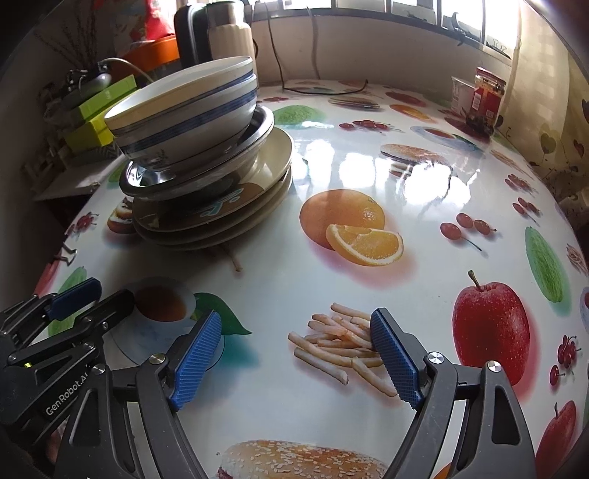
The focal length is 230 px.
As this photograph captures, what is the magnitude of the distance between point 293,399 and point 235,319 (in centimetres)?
5.7

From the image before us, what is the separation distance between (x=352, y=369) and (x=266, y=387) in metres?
0.046

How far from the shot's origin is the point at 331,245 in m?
0.152

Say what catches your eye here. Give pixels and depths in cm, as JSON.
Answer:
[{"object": "table", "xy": [368, 155], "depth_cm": 21.8}]

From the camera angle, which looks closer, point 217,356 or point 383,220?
point 217,356

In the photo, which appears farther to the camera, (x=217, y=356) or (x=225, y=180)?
(x=225, y=180)

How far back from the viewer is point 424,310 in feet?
0.389

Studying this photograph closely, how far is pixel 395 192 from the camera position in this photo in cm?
18.0

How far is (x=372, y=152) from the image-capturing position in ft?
0.727

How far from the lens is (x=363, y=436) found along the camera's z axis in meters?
0.081

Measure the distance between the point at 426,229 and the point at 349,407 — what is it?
13.7cm

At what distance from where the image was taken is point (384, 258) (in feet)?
0.469

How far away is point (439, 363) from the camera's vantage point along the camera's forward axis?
2.50 inches

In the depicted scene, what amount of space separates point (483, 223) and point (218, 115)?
0.749ft

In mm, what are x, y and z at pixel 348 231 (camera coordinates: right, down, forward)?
(39, -13, 158)

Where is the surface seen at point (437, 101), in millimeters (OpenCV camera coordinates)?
(364, -379, 395)

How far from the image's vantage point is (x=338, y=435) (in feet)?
0.274

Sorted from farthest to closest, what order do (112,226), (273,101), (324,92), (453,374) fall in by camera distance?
(324,92)
(273,101)
(112,226)
(453,374)
